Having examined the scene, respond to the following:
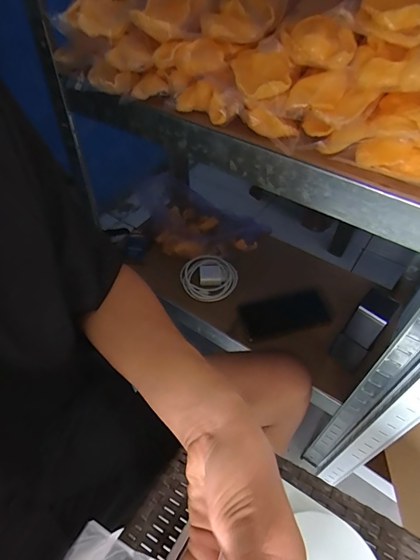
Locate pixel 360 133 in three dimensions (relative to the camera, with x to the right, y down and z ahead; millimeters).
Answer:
(134, -131, 323)

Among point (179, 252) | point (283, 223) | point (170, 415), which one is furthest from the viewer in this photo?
point (283, 223)

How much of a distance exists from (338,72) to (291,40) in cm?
5.5

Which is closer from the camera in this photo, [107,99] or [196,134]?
[196,134]

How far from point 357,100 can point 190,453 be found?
327mm

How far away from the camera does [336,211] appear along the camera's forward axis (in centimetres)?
38.1

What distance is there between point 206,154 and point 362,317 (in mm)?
325

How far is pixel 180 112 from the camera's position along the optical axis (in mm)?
414

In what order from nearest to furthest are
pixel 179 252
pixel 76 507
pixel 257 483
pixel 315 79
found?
pixel 257 483 < pixel 315 79 < pixel 76 507 < pixel 179 252

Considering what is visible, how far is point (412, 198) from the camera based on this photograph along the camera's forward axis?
12.96 inches

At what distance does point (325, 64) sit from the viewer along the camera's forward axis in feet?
1.107

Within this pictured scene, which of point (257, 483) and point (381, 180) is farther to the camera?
point (381, 180)

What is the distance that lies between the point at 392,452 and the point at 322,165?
44.9 cm

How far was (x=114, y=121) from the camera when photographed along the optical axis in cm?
50.1

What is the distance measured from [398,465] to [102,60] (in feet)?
2.227

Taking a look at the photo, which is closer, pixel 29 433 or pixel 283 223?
pixel 29 433

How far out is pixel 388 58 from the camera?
12.50 inches

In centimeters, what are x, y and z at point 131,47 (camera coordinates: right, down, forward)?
(-8.7, -25.5, 39.7)

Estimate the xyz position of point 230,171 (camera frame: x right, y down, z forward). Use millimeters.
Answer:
(24, -131, 435)

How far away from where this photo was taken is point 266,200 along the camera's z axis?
1.380 meters

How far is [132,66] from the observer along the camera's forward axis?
401 mm

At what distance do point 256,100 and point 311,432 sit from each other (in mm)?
766

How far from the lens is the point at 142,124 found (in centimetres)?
46.2
